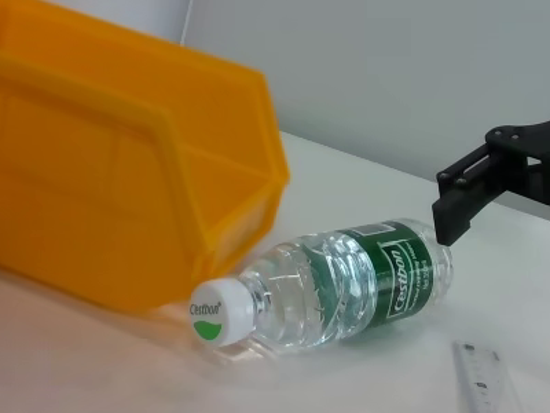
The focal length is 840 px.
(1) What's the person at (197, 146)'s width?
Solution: Not in view.
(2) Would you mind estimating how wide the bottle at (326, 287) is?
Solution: 0.059 m.
